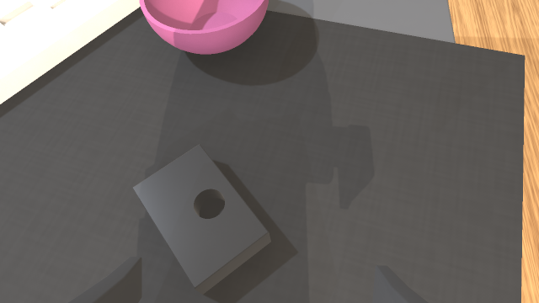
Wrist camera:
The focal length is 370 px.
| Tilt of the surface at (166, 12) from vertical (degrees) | 35 |
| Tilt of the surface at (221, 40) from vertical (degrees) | 11 |
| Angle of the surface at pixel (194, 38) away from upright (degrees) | 2 |
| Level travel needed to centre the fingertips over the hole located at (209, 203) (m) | 0.06 |
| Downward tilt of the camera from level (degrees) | 60 |
